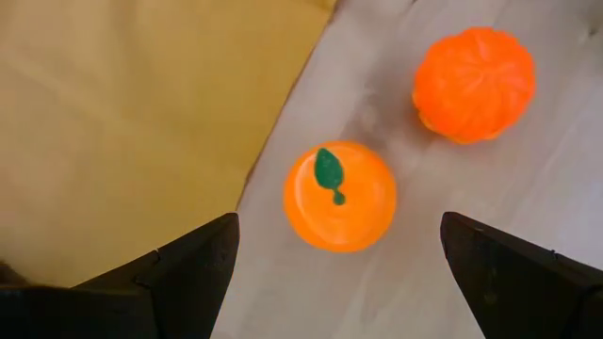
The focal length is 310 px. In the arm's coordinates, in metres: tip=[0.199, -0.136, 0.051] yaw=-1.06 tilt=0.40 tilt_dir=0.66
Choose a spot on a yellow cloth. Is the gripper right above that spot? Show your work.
Yellow cloth: pixel (123, 113)
Going straight down, the gripper lands at: (331, 221)
Gap right in the image ~ -0.121 m
Gap up in the image ~ 0.058 m
Image right, in the arm's axes = (cos(yaw), sin(yaw)) = (cos(-1.06), sin(-1.06)) = (0.489, -0.872)
Image up, in the arm's axes = (-sin(yaw), cos(yaw)) = (0.872, 0.489)
Move = gap right * image right + gap up * image up = -0.121 * (0.489, -0.872) + 0.058 * (0.872, 0.489) = (-0.009, 0.134) m
New position = tip + move = (0.199, -0.136) + (-0.009, 0.134) = (0.190, -0.002) m
Length of the move = sqrt((-0.009)**2 + 0.134**2) = 0.134 m
Lined up (within 0.02 m)? 0.134 >= 0.02, so no
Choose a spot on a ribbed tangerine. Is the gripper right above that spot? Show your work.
Ribbed tangerine: pixel (473, 83)
Going straight down, the gripper lands at: (331, 221)
Gap right in the image ~ 0.059 m
Gap up in the image ~ 0.056 m
Image right, in the arm's axes = (cos(yaw), sin(yaw)) = (cos(-1.06), sin(-1.06)) = (0.489, -0.872)
Image up, in the arm's axes = (-sin(yaw), cos(yaw)) = (0.872, 0.489)
Move = gap right * image right + gap up * image up = 0.059 * (0.489, -0.872) + 0.056 * (0.872, 0.489) = (0.078, -0.024) m
New position = tip + move = (0.199, -0.136) + (0.078, -0.024) = (0.277, -0.160) m
Length of the move = sqrt(0.078**2 + (-0.024)**2) = 0.082 m
Lined up (within 0.02 m)? 0.082 >= 0.02, so no
